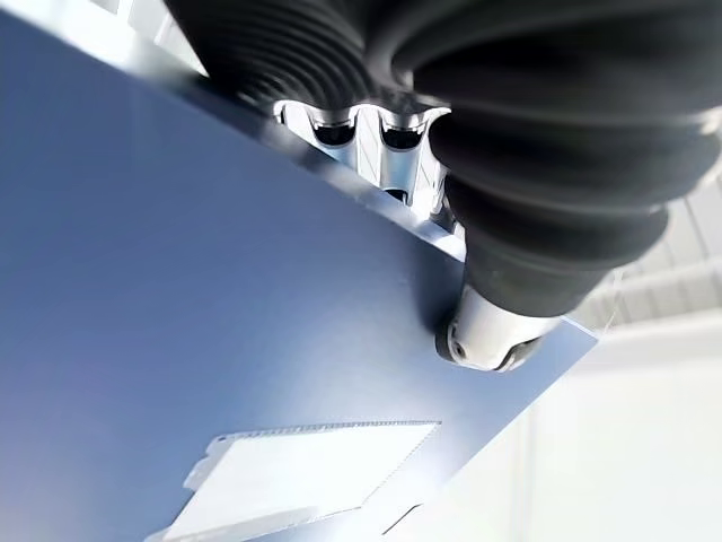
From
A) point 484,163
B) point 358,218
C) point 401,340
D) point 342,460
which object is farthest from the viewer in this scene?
point 342,460

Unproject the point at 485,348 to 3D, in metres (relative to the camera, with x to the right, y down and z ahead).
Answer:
(0.031, 0.015, 0.094)

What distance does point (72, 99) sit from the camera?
49mm

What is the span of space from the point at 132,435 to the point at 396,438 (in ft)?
0.324

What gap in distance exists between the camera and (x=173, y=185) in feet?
0.198

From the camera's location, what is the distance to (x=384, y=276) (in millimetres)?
93

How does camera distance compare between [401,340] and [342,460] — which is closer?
[401,340]

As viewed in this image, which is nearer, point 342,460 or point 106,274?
point 106,274

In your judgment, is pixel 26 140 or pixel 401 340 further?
pixel 401 340

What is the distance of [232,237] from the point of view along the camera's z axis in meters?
0.071

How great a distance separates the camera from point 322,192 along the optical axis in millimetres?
73

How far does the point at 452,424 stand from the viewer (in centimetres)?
17.2

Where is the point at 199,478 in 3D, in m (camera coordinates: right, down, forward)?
(-0.056, 0.062, 0.116)

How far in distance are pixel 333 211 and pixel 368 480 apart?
14.3 cm

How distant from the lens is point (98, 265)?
0.064 metres

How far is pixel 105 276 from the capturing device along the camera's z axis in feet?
0.213

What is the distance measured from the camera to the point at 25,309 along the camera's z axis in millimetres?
63

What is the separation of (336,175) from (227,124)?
0.027m

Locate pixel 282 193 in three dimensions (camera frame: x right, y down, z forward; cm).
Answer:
(-1.7, -1.9, 7.0)

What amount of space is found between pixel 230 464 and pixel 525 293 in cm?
10.9

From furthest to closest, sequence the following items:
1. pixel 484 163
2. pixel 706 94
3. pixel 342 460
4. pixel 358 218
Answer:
pixel 342 460
pixel 358 218
pixel 484 163
pixel 706 94

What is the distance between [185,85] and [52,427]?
0.265 feet

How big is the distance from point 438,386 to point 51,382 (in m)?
0.118
